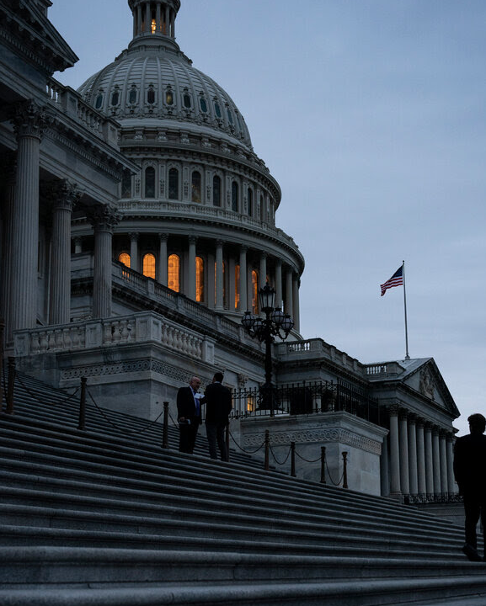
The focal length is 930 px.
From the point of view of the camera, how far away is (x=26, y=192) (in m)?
30.1

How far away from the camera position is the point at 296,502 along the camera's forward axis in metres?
15.5

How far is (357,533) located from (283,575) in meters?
6.06

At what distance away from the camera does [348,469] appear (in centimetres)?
2676

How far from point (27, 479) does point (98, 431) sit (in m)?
8.59

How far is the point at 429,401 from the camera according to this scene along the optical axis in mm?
78586

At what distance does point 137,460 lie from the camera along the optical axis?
513 inches

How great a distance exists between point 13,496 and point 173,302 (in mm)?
49792

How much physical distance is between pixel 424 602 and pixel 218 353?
160 ft

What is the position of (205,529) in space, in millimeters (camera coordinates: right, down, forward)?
(-362, 2213, 8973)

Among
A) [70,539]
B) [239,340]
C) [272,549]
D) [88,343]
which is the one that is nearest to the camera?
[70,539]

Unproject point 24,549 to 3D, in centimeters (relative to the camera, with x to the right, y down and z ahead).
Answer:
(-129, 146, 545)

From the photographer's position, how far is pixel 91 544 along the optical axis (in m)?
6.62

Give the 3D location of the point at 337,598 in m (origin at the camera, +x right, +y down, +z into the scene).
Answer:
(0.73, 2.30, 7.10)

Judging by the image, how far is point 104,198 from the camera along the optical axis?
3783 cm

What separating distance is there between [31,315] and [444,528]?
14.4 m

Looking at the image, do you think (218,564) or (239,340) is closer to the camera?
(218,564)

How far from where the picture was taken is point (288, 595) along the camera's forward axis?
6.40 m

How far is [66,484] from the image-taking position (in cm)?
890

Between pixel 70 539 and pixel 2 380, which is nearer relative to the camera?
pixel 70 539

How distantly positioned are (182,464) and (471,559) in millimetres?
4647

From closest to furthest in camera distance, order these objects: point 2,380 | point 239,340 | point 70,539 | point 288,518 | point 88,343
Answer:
point 70,539, point 288,518, point 2,380, point 88,343, point 239,340

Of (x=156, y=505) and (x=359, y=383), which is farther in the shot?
(x=359, y=383)
